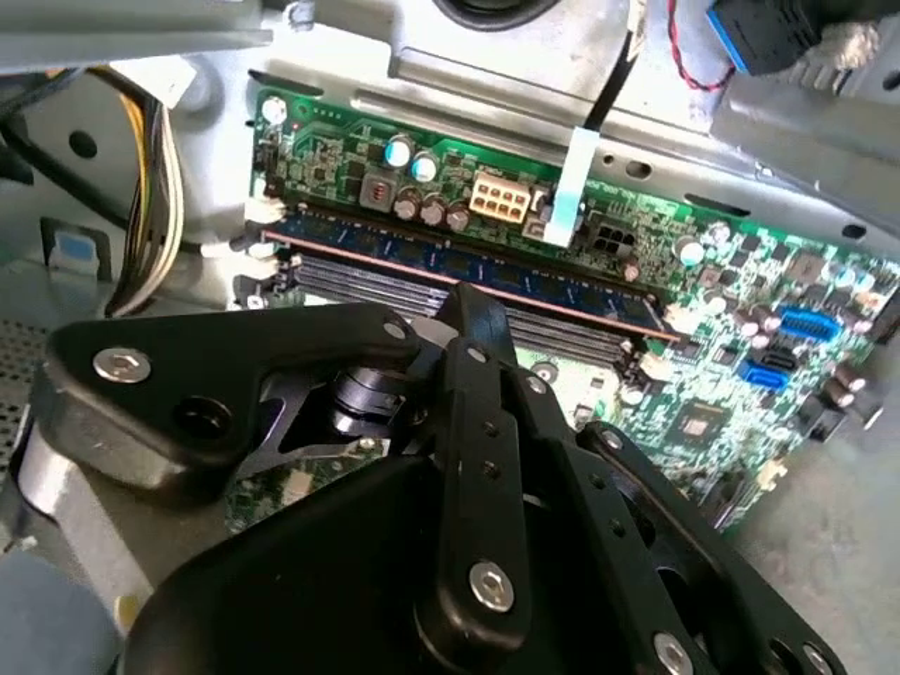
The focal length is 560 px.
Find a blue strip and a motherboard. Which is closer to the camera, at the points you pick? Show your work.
Blue strip: pixel (729, 49), depth: about 15.2 cm
Motherboard: pixel (764, 343), depth: about 20.5 cm
Comparison: 15.2 < 20.5
Answer: blue strip
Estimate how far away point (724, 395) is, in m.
0.232
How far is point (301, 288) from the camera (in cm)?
21.1
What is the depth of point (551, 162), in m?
0.191
